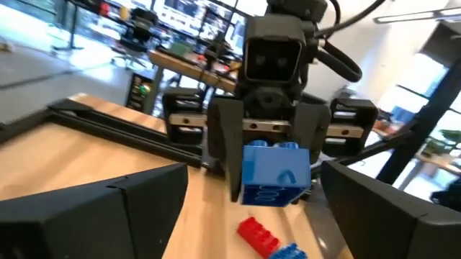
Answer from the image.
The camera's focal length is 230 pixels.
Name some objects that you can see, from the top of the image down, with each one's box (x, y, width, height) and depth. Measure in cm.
black office chair: [112, 8, 46, 61], 355.6 cm
wooden workbench: [148, 50, 88, 48], 161.8 cm
wooden workbench: [0, 94, 352, 165], 36.1 cm
wooden workbench: [372, 128, 89, 63], 301.2 cm
green potted plant: [421, 139, 26, 19], 283.1 cm
red toy brick: [237, 217, 43, 41], 35.2 cm

